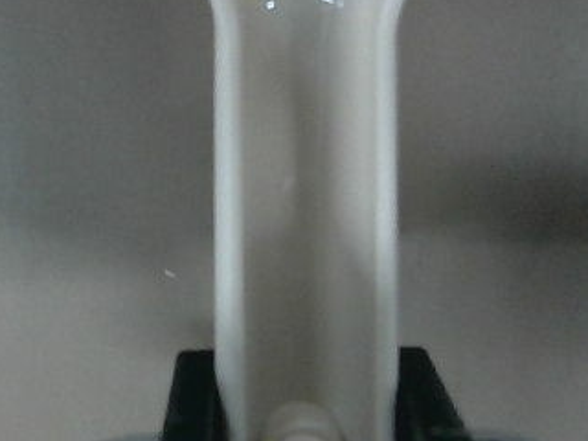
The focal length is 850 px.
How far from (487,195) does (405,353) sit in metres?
0.091

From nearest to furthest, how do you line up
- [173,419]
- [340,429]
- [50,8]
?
[173,419], [340,429], [50,8]

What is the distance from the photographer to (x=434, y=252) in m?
0.234

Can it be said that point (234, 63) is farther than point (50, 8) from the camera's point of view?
No

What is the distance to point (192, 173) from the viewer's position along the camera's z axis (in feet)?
0.756

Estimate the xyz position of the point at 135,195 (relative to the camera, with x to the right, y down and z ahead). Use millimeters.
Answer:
(-44, -7, 231)

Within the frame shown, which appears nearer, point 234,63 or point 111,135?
point 234,63

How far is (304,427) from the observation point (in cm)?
15.5

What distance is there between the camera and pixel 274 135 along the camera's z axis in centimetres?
16.0

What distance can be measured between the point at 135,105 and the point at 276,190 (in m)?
0.083

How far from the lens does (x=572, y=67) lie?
0.229m

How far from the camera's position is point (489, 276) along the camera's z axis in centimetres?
23.4

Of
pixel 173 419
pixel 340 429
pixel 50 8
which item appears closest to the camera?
pixel 173 419

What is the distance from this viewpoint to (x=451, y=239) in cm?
23.3

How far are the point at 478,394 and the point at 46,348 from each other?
0.396 ft

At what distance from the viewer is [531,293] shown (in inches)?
9.25

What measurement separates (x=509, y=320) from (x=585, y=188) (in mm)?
41

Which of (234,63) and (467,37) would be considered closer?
(234,63)

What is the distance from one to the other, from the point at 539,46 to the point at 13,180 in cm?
14.6

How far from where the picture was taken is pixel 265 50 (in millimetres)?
160

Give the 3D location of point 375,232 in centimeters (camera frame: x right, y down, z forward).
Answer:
(1.4, 0.2, 15.0)

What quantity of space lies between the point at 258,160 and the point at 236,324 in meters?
0.032

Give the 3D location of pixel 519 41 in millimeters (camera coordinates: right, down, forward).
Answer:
(59, -47, 228)
